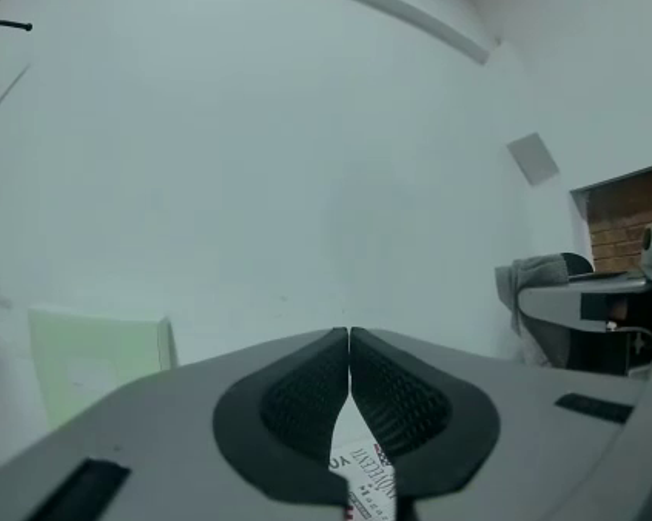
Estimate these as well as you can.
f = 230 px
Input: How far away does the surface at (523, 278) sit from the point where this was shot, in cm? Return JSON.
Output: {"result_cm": 16.1}
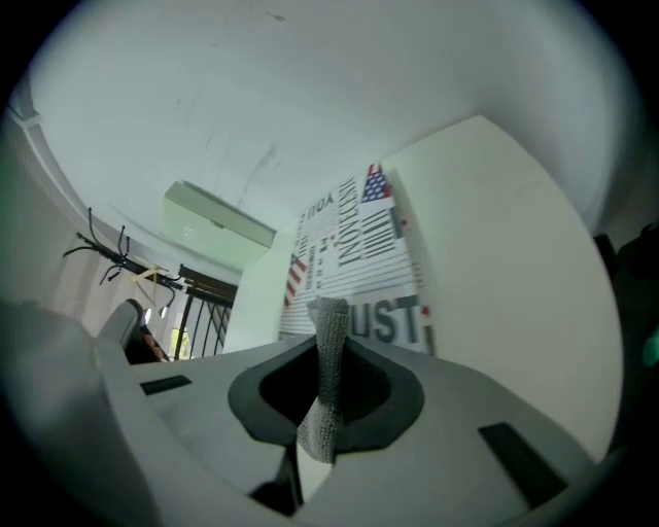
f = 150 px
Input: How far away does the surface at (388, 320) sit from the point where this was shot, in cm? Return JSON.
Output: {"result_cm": 10.3}
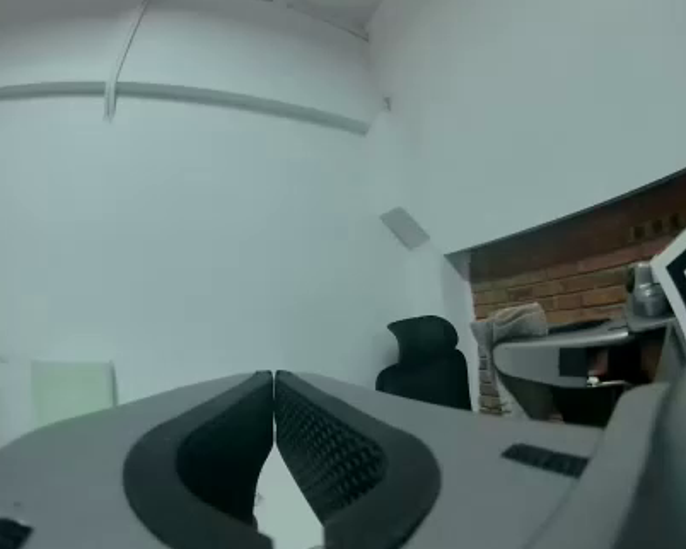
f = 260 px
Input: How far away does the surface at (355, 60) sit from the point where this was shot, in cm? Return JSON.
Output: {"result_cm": 140.3}
